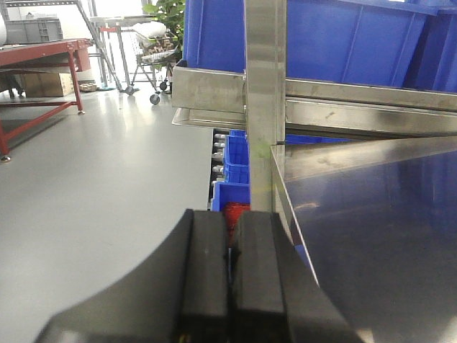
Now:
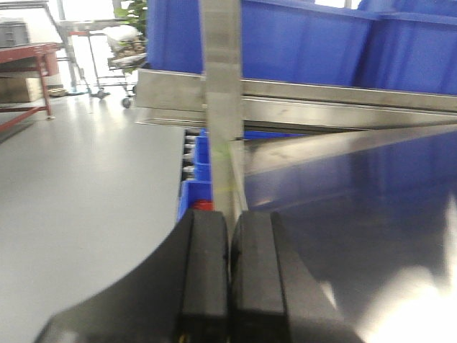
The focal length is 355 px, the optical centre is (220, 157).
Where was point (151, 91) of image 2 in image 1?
[188, 91]
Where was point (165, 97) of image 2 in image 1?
[202, 97]
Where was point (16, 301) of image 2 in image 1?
[45, 296]
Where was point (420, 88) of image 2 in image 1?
out of view
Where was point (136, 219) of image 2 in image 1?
[163, 217]
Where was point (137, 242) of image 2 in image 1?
hidden
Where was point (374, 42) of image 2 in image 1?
[430, 39]
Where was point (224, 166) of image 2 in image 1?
[264, 172]
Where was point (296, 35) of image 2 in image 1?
[344, 31]
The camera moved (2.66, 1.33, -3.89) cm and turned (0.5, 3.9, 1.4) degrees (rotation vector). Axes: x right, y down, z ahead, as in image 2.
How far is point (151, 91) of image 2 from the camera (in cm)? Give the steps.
Match in image 1: (188, 91)
Lens distortion: small
Corrected for the turn = (188, 91) rotated by (-0.5, -3.9, -1.4) degrees = (162, 95)
Disparity in x = 162 - 151 = 11 px
Pixels from centre = 162 - 220 = -58 px
Depth = (focal length · move right - pixels from centre · move ahead) / disparity = (355 · 2.66 - (-58) · (-3.89)) / 11 = (944.3 - 225.62) / 11 = 718.68 / 11 = 65.3 cm
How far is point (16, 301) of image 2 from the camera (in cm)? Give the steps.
Match in image 1: (45, 296)
Lens distortion: small
Corrected for the turn = (45, 296) rotated by (-0.5, -3.9, -1.4) degrees = (17, 310)
Disparity in y = 310 - 301 = 9 px, too small to triangulate
Depth by eye ≈ 121.8 cm
